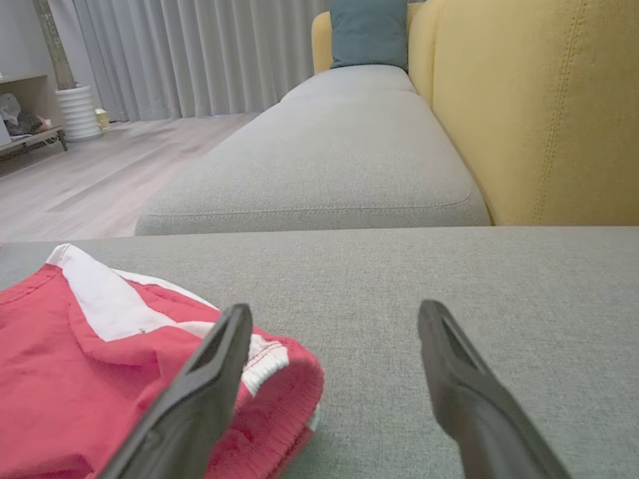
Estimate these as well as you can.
Q: Do you have the garment in sight? Answer yes or no.
A: Yes.
Q: Who is nearer to the camera, the point at (446, 108) or the point at (269, 17)?
A: point at (446, 108)
